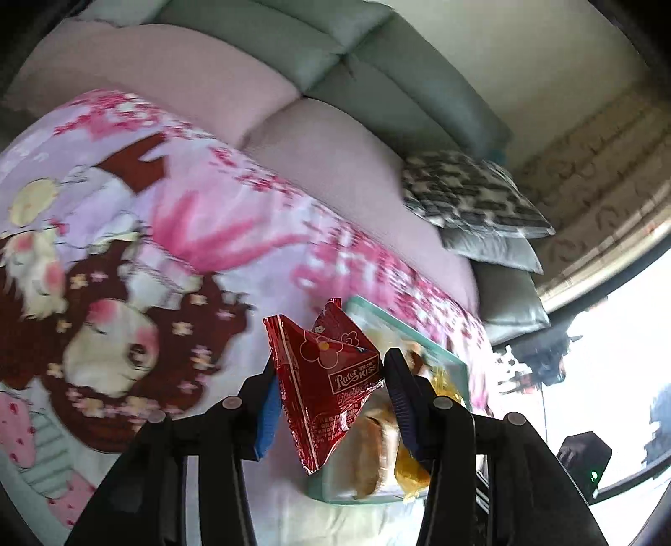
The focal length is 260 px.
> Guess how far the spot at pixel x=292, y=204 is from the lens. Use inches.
Estimated at 13.6 inches.
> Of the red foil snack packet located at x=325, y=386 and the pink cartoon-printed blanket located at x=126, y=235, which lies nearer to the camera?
The red foil snack packet is closer.
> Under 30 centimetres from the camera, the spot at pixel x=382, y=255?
no
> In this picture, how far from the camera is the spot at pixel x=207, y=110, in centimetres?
That's 33.9 centimetres.
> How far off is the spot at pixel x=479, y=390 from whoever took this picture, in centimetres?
Close to 47.4 centimetres.
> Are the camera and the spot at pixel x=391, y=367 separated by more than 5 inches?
no
